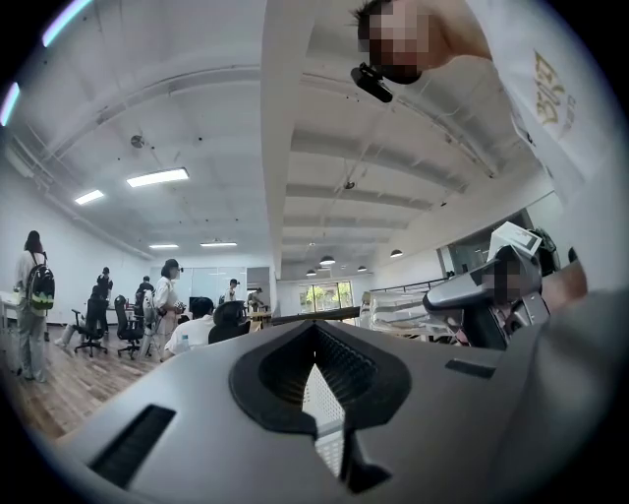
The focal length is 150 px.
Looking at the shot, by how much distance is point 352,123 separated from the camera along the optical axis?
200.3 cm

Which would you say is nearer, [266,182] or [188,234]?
[266,182]

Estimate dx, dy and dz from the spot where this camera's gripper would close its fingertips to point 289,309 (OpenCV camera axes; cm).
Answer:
(-94.3, 236.8, 554.8)

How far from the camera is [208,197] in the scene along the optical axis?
3.260 metres

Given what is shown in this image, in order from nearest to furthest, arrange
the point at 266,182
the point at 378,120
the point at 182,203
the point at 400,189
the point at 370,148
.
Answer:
1. the point at 266,182
2. the point at 378,120
3. the point at 370,148
4. the point at 182,203
5. the point at 400,189

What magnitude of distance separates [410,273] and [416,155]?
4.777m

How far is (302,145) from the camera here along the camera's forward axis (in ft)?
7.588

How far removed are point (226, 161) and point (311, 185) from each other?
203.7 cm

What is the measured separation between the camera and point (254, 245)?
566.4 centimetres

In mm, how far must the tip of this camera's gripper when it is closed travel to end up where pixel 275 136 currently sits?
1120

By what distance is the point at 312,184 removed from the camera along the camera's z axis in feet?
11.772

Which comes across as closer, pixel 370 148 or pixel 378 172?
pixel 370 148

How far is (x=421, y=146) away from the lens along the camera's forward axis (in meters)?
2.349

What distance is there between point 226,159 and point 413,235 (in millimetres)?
6820

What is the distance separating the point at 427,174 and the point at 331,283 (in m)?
5.037

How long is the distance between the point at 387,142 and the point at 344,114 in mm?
1082

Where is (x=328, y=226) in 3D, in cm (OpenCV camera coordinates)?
(56.4, -78.9, 519.6)

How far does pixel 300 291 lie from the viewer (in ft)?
19.528

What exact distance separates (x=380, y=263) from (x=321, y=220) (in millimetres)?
3599

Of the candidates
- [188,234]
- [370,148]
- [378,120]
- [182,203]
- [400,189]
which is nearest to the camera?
[378,120]

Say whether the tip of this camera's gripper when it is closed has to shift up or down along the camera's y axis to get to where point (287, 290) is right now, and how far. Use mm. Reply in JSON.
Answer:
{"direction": "down", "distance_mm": 1657}

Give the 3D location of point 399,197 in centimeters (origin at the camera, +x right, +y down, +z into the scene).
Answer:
(285.4, -170.6, 434.5)

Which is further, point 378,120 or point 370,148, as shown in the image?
point 370,148

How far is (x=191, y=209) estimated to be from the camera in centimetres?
349.5

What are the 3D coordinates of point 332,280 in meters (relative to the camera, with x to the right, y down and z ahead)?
(0.833, 1.299, 6.117)

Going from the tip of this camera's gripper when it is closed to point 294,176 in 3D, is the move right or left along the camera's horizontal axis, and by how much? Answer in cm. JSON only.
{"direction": "left", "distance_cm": 43.7}

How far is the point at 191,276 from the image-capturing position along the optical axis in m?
4.499
